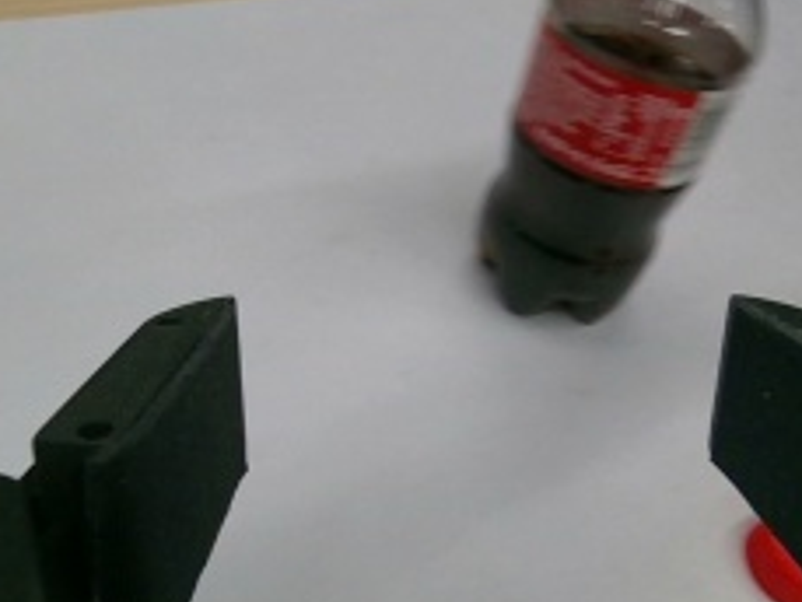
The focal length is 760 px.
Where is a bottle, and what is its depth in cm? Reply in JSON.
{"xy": [649, 29], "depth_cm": 21.1}
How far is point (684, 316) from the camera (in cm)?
29.1
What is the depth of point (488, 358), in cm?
25.8
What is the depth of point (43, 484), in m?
0.072
